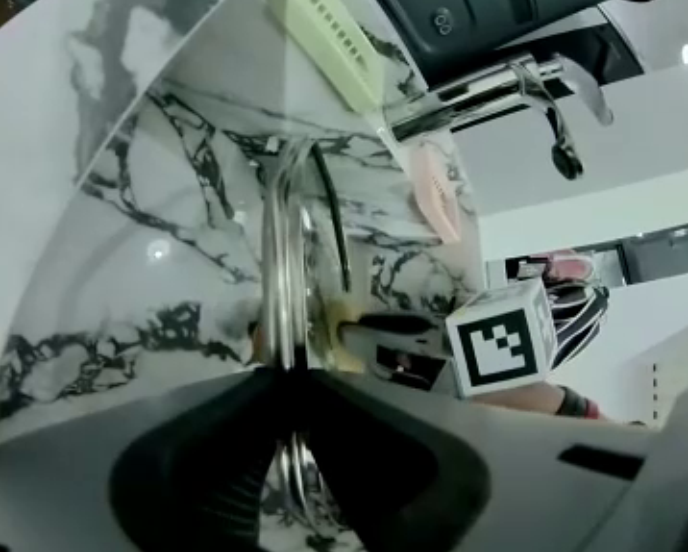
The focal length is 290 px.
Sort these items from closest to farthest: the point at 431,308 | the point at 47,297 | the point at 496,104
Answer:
the point at 47,297
the point at 496,104
the point at 431,308

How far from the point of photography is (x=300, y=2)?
5.34 inches

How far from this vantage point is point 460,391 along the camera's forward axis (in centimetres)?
22.6

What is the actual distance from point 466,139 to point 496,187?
6.27 inches

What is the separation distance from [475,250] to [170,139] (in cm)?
39.5

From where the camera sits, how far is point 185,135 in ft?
0.704

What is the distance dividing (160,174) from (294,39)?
0.149m

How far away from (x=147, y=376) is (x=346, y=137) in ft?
0.854

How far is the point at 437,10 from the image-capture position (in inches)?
16.10

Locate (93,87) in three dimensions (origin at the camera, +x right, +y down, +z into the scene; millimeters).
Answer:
(-44, -33, 33)

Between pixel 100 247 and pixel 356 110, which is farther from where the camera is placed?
pixel 356 110

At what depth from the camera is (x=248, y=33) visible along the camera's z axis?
6.09 inches

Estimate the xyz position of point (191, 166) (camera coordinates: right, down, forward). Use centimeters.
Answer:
(-13.3, -9.6, 21.9)

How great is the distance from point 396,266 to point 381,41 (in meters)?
0.315

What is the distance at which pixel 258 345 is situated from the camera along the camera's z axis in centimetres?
26.5

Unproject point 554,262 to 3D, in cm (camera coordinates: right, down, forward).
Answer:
(74.9, -2.7, 95.8)

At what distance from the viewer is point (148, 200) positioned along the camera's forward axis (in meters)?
0.185

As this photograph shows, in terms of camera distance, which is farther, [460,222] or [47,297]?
[460,222]

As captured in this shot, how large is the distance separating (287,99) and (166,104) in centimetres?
11.2

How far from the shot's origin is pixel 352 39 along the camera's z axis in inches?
8.45

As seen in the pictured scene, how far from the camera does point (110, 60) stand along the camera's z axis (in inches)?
1.35

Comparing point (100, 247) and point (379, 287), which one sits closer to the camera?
point (100, 247)

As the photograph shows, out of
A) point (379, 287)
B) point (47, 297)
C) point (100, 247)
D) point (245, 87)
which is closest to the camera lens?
point (47, 297)
